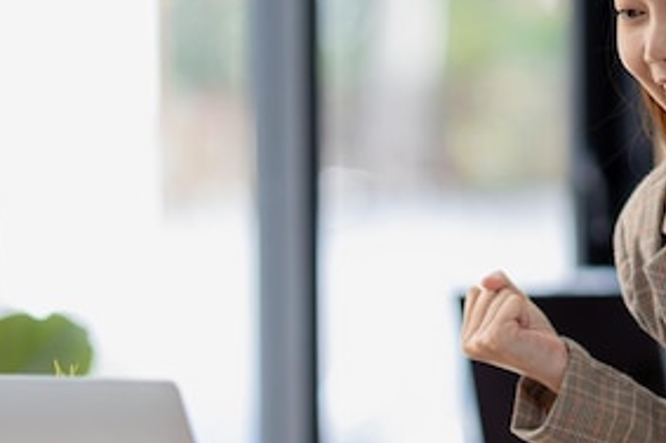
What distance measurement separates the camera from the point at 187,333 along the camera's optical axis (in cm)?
801

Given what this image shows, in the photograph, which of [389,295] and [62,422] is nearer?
[62,422]

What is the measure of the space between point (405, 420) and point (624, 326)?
5.13 feet

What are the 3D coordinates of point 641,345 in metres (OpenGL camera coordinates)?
(0.50, -0.20, -6.90)

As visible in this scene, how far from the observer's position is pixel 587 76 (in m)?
8.80

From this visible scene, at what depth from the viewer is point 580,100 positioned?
8.80m

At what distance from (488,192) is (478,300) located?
5120mm

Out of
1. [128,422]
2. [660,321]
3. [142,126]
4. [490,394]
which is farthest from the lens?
[142,126]

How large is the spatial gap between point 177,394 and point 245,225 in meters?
5.23

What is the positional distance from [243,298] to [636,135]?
0.99 m

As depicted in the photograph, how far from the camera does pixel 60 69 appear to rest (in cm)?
775

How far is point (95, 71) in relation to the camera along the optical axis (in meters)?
7.83

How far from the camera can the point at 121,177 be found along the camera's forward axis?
7.91m

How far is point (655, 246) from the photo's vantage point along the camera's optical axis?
388 centimetres

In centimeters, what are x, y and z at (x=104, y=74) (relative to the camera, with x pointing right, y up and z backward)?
(-42, 27, -785)

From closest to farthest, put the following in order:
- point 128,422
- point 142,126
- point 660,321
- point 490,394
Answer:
point 128,422 < point 660,321 < point 490,394 < point 142,126

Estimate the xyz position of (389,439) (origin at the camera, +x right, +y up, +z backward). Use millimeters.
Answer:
(110, -425, -8391)

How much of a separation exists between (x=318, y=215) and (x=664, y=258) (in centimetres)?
446

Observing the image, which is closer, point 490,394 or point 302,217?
point 490,394

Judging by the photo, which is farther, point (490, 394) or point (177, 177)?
point (177, 177)

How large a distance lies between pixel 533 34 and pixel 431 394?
2.75ft

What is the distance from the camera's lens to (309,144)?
8.19m

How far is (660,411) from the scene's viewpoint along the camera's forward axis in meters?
3.74
